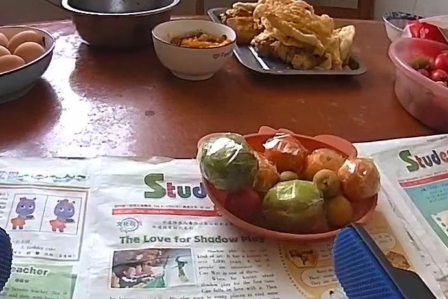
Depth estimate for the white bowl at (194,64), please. Around 0.509 metres
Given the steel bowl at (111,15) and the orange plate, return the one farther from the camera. The steel bowl
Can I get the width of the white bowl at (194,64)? Around 0.099 metres
